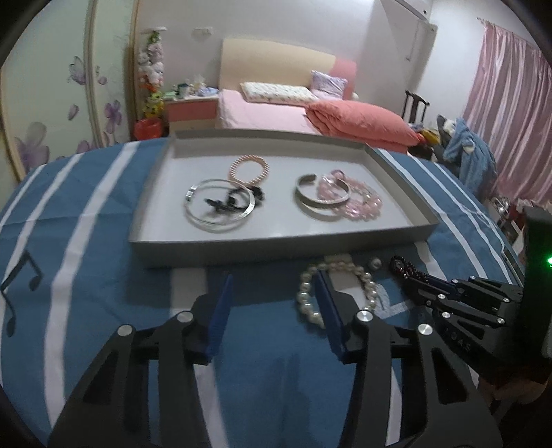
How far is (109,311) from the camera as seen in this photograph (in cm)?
11.6

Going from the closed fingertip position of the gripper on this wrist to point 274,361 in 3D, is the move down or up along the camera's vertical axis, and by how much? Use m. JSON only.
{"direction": "down", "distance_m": 0.057}

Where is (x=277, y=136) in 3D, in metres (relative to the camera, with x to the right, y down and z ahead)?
(0.003, -0.136, 0.306)

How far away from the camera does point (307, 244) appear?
16.6 centimetres

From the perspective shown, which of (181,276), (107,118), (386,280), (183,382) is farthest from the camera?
(107,118)

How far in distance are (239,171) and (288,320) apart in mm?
190

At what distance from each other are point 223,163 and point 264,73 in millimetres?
1989

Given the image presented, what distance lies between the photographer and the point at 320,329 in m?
0.141

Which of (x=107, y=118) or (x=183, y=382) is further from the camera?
(x=107, y=118)

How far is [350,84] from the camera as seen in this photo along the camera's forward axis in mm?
1932

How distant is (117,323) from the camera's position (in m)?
0.112

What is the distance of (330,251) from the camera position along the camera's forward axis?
0.596ft

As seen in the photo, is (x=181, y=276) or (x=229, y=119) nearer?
(x=181, y=276)

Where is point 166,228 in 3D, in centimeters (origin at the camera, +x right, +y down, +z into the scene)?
(-10.2, 0.4, 18.0)

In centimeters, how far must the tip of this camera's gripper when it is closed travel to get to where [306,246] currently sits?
4.8

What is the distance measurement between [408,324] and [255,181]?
22.4 cm

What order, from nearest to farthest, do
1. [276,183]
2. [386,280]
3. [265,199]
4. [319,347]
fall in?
[319,347]
[386,280]
[265,199]
[276,183]

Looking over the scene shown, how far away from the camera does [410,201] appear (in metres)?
0.257

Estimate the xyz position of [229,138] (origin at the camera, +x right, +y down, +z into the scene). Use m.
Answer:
(-0.067, -0.127, 0.288)

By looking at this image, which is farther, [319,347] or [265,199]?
[265,199]

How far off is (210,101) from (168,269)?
5.947 ft

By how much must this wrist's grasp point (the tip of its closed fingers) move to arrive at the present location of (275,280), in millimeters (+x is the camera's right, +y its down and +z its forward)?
(1, 10, 36)

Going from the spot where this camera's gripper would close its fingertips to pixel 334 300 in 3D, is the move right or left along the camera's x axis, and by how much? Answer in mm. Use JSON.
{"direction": "right", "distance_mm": 26}

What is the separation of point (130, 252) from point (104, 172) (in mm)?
171

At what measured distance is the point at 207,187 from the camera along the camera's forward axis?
232 millimetres

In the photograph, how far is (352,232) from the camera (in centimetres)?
16.7

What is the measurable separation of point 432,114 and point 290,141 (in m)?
2.967
